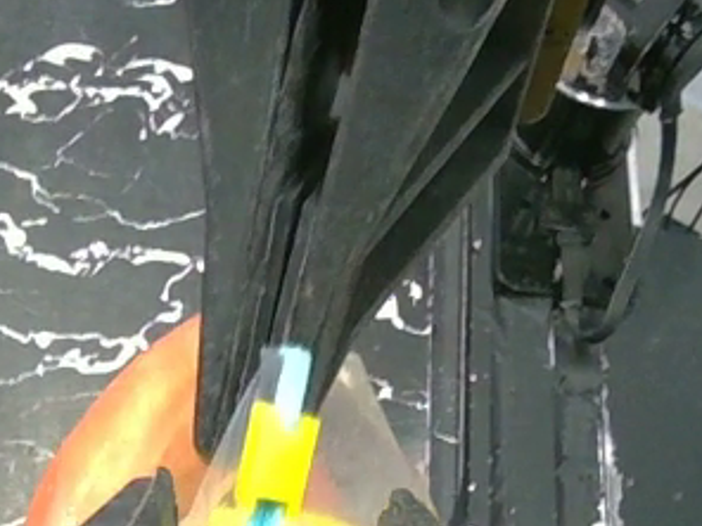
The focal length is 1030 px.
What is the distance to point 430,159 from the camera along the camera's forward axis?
147mm

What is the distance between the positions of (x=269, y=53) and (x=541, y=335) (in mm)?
371

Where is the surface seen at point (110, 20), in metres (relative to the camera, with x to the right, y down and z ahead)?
(-0.129, -0.129, 0.558)

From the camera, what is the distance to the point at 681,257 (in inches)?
20.74

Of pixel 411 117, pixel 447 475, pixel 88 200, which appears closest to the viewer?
pixel 411 117

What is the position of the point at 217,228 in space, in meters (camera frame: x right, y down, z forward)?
(-0.019, -0.005, 0.147)

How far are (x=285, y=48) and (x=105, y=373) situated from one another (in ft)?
1.094

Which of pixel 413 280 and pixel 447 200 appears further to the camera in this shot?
pixel 413 280

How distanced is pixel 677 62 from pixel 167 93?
0.247 metres

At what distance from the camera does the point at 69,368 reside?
0.446 m

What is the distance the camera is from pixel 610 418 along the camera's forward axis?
1.546 feet

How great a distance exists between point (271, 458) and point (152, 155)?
385 millimetres

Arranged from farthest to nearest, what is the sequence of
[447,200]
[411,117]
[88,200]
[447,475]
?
[88,200] → [447,475] → [447,200] → [411,117]

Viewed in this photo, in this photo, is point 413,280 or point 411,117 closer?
point 411,117

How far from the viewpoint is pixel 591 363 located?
1.593 feet

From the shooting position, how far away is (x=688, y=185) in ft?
1.806

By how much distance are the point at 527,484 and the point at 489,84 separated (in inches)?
12.89

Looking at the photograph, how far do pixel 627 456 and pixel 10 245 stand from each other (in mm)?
299

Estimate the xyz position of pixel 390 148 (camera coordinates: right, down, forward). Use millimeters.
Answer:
(5, -15, 139)

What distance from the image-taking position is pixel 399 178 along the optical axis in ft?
0.461

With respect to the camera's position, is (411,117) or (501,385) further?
(501,385)

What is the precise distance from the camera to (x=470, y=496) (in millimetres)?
443

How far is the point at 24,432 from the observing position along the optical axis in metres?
0.427
